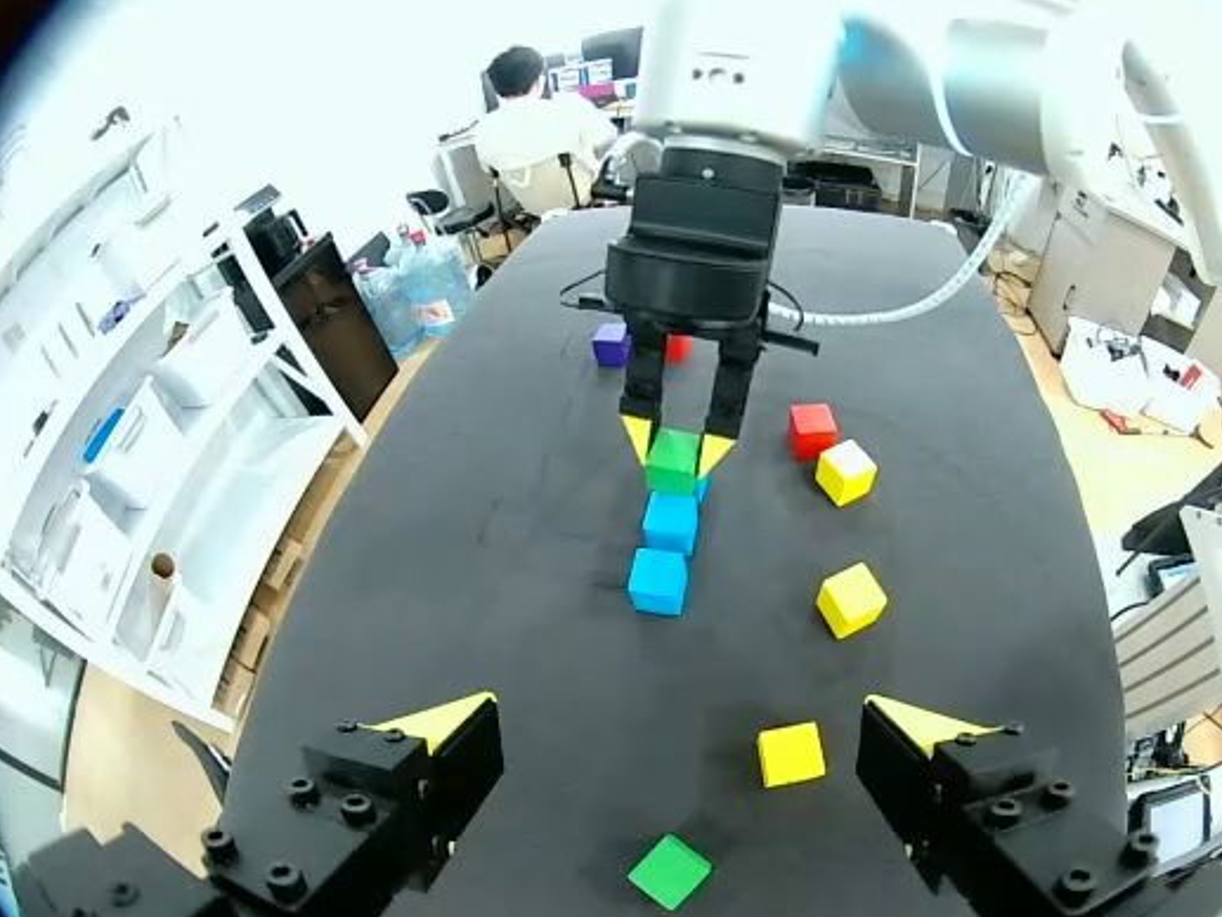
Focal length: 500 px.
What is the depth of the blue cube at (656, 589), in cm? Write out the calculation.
Physical span ≈ 3.9 cm
Edges: (653, 613), (662, 552)
Span in pixels = sqrt((662 - 653)^2 + (613 - 552)^2) = 62 px
Distance from the camera = focal length * physical span / span in pixels = 500 * 3.9 / 62 = 31.5 cm
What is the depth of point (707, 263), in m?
0.180
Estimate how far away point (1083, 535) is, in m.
0.312
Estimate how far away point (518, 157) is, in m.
1.518
